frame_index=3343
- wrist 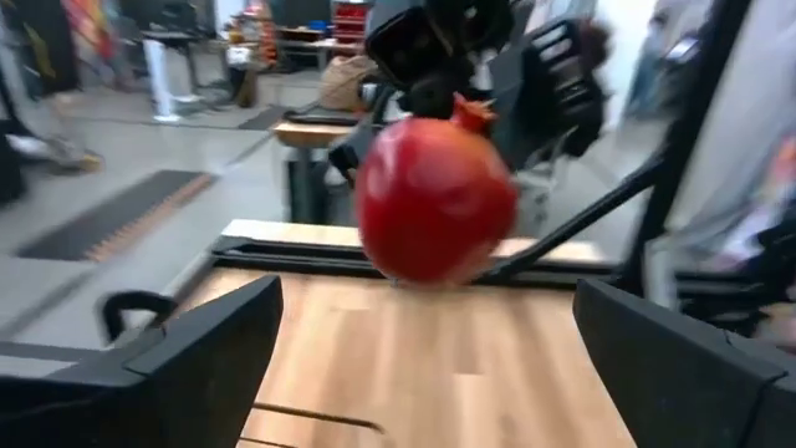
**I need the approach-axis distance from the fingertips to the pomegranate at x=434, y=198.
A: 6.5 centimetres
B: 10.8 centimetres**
A

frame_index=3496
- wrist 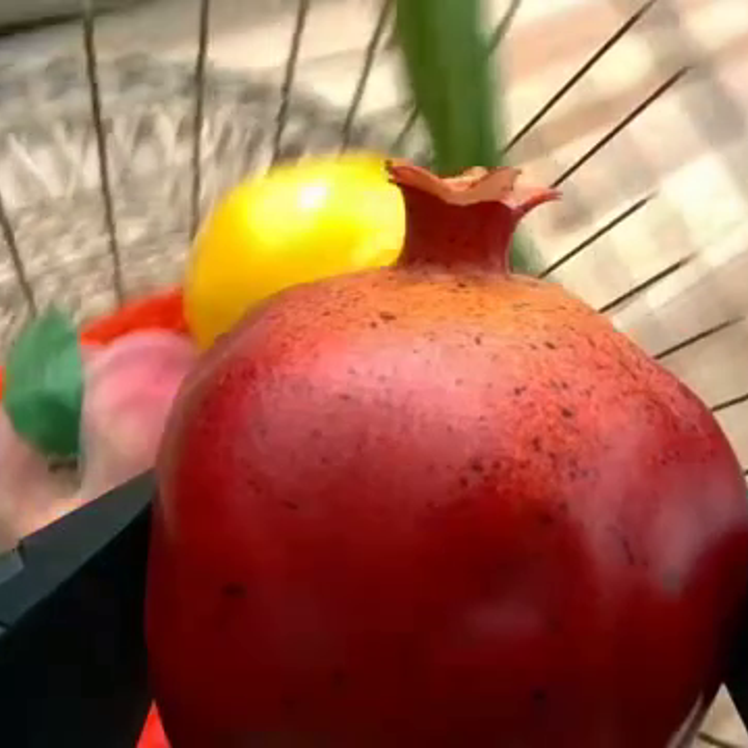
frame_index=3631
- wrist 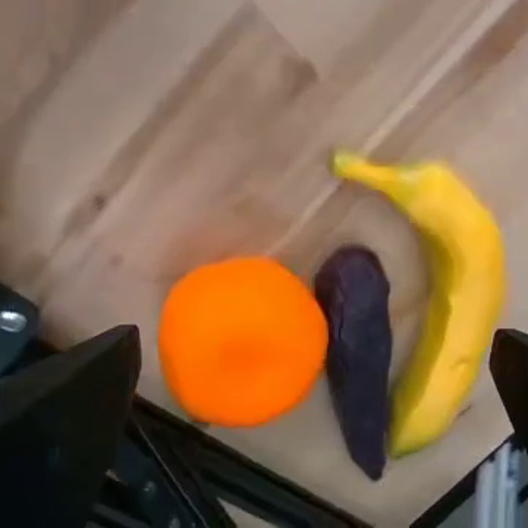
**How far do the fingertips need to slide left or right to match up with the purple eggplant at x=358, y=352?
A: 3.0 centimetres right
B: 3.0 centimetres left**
A

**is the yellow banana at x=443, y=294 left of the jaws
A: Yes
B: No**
B

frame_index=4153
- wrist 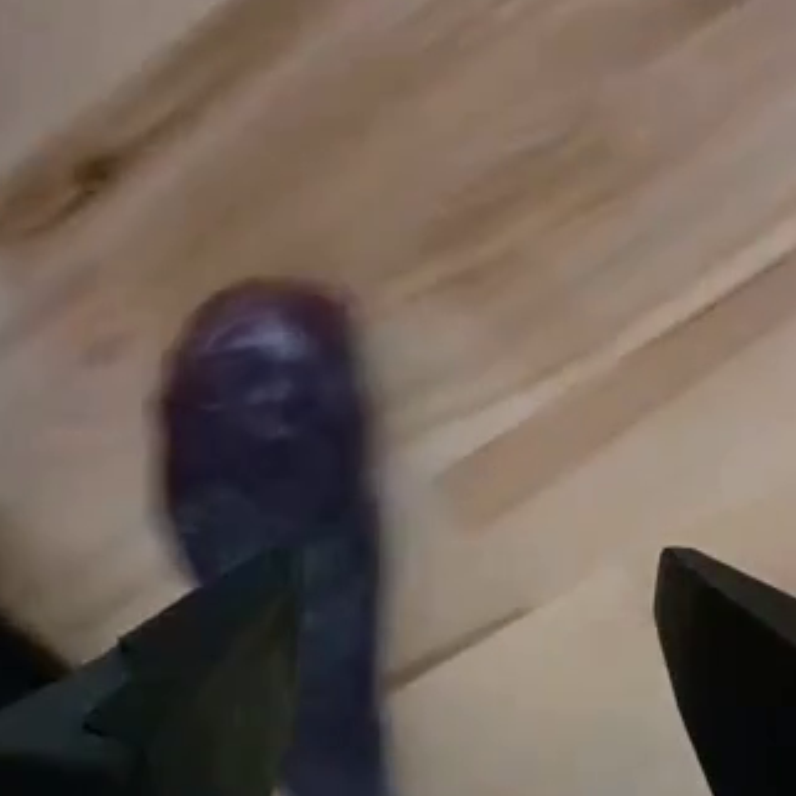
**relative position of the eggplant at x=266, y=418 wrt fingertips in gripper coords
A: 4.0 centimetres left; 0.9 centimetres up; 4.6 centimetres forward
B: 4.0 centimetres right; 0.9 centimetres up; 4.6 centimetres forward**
A

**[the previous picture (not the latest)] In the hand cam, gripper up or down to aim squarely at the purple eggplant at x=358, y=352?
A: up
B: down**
B

